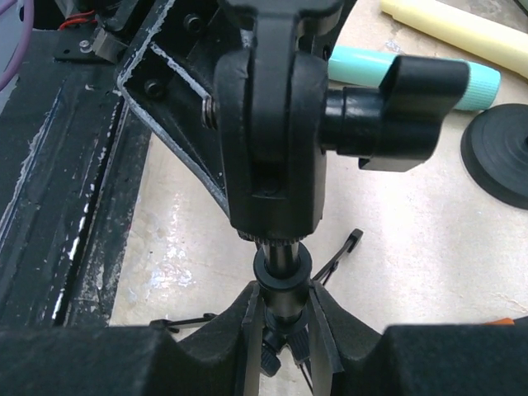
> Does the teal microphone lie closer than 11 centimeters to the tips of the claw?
no
